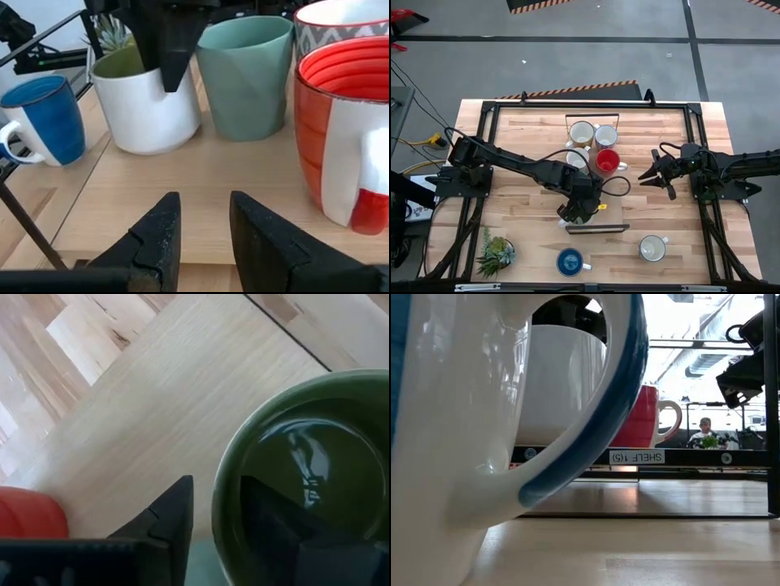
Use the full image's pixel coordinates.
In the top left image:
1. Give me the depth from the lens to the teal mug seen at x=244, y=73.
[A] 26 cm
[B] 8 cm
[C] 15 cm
[A] 26 cm
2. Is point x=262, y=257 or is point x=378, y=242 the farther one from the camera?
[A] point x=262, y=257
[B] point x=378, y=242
[B] point x=378, y=242
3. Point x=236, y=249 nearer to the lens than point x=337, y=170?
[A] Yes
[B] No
[A] Yes
